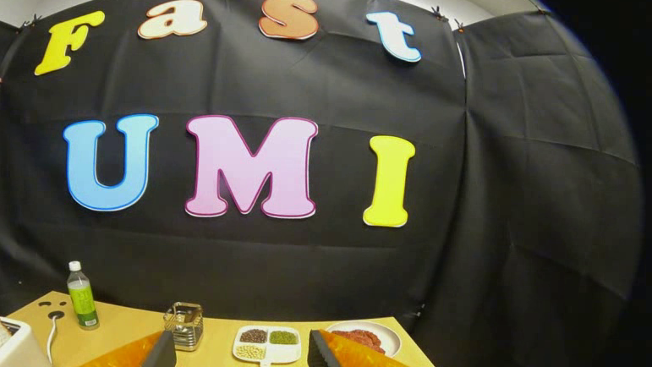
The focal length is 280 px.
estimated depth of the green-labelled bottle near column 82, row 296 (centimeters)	43.5
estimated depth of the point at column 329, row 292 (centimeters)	81.2
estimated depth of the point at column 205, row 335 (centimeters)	56.8
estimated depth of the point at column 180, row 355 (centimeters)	45.1
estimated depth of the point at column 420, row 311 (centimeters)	94.1
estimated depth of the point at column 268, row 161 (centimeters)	77.8
